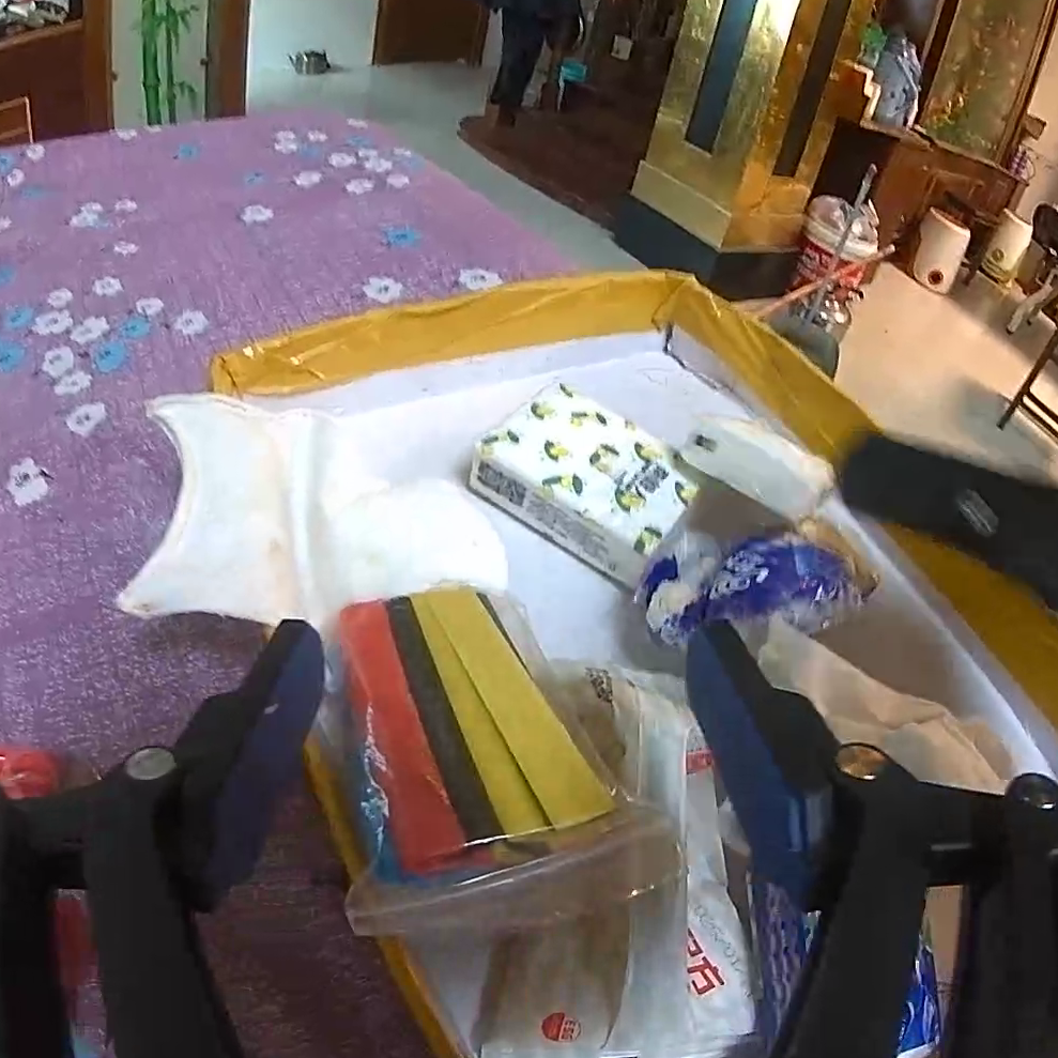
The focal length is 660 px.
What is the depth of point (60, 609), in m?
0.178
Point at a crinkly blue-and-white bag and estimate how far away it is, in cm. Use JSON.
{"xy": [753, 582], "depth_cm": 19.1}
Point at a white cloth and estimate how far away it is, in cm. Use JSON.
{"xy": [295, 507], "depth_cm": 18.3}
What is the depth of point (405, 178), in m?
0.475
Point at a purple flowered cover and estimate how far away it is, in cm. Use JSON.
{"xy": [4, 336], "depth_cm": 27.6}
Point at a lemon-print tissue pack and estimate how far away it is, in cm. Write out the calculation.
Position in the image: (577, 489)
Endpoints: (500, 422), (669, 532)
Apparent span = sqrt((669 - 500)^2 + (532 - 422)^2) = 202 px
True span: about 7.0 cm
Depth = focal length * true span / apparent span = 660 * 7.0 / 202 = 22.9 cm
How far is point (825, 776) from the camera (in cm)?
7.0
